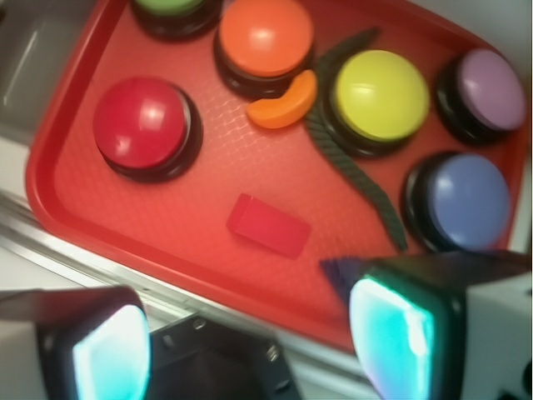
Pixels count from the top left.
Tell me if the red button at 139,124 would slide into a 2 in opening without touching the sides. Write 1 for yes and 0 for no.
0
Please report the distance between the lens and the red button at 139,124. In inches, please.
8 in
